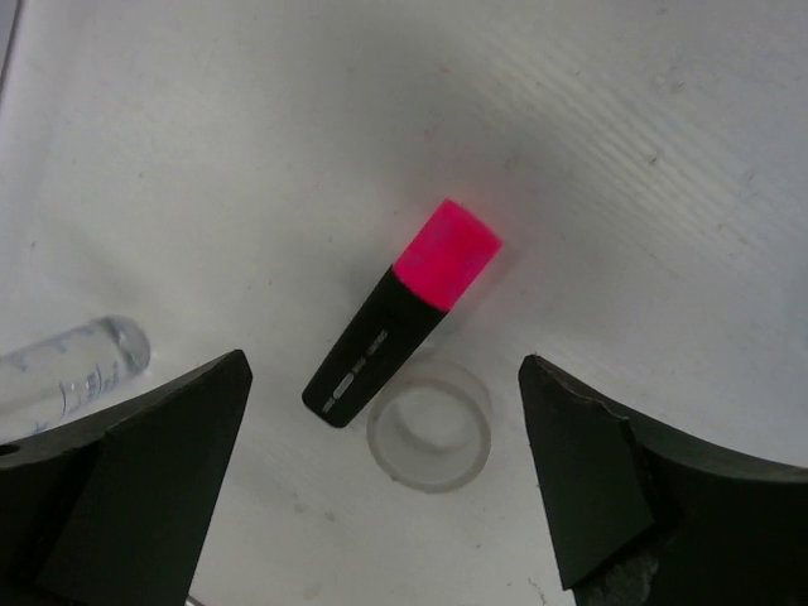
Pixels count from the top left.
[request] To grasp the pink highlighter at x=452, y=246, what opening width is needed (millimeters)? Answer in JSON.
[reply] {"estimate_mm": 26}
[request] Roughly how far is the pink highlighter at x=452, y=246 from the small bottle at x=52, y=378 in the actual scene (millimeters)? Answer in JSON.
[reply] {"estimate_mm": 158}
